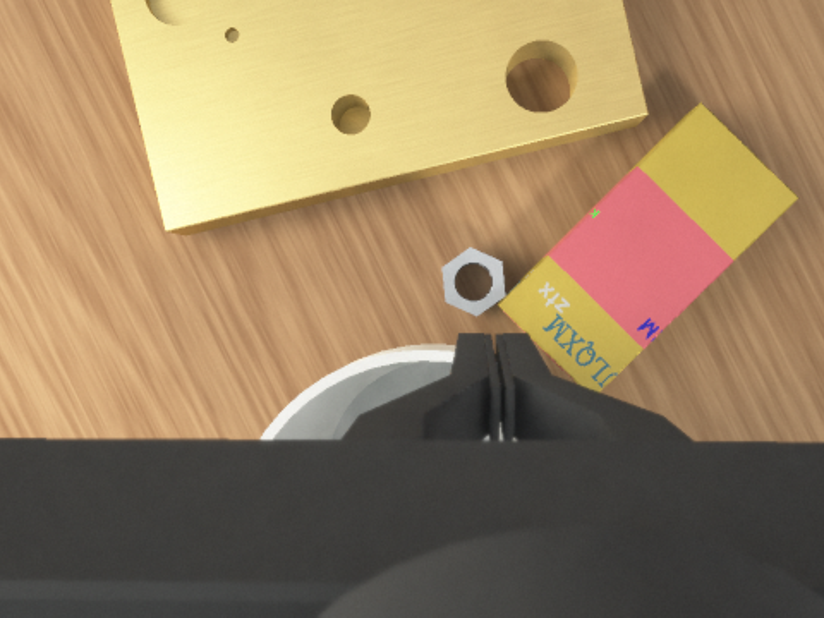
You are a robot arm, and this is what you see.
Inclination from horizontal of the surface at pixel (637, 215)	0 deg
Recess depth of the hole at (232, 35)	3 mm
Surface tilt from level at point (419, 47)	0 deg
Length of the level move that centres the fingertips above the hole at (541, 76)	109 mm
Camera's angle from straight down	6 deg
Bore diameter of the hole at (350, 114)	17 mm
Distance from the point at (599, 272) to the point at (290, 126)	143 mm
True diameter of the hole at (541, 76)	30 mm
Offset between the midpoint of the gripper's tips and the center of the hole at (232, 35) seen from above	165 mm
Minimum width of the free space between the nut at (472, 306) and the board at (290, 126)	36 mm
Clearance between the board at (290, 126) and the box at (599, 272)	12 mm
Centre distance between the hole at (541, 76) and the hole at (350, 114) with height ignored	81 mm
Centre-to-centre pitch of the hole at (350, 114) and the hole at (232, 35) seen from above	61 mm
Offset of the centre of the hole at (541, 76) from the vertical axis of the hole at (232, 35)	131 mm
